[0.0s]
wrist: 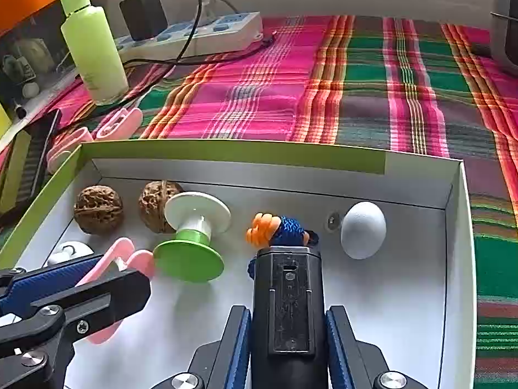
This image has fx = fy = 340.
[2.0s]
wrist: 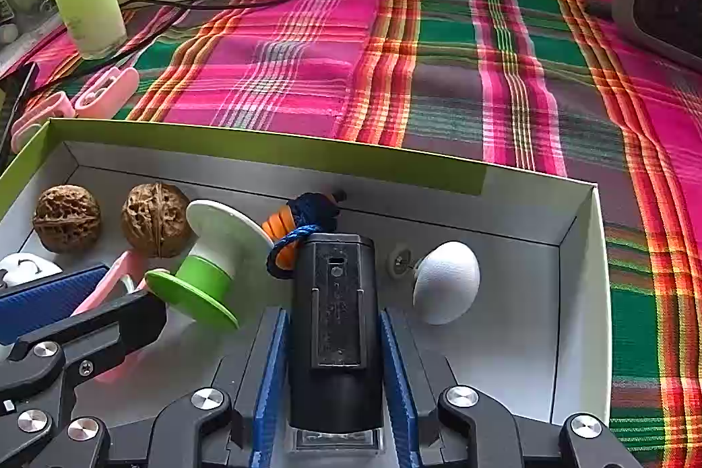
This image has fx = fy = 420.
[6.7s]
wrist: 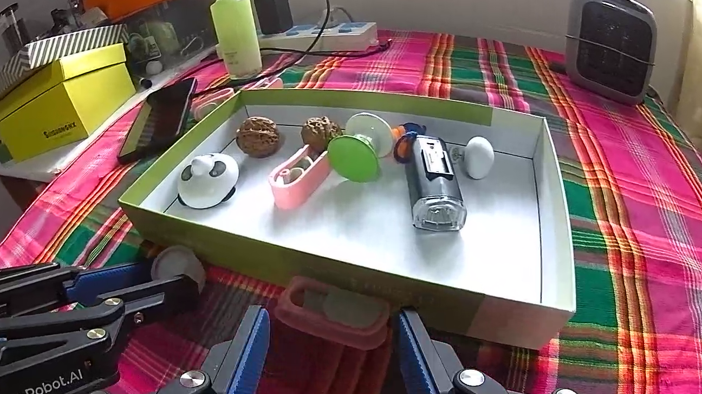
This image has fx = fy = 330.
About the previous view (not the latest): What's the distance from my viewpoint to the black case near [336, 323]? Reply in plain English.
That's 10.8 centimeters.
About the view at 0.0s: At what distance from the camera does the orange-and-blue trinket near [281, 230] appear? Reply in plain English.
Estimated at 15.1 centimeters.
